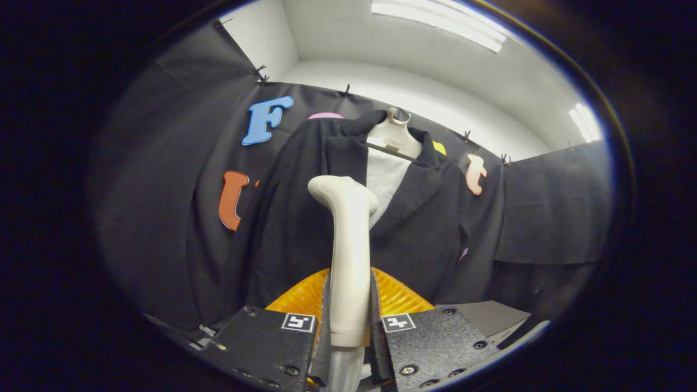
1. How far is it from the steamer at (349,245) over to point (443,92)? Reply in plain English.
Best guess: 1652 mm.
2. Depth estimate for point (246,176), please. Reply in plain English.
Somewhere near 714 mm.
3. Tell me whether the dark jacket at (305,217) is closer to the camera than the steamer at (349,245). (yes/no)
No
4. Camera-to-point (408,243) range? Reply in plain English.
286 mm.
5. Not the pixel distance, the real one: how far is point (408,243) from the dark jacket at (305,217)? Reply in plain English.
Roughly 177 mm.
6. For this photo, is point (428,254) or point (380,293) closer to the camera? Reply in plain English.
Point (380,293) is closer.
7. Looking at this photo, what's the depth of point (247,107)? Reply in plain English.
Depth: 734 mm.
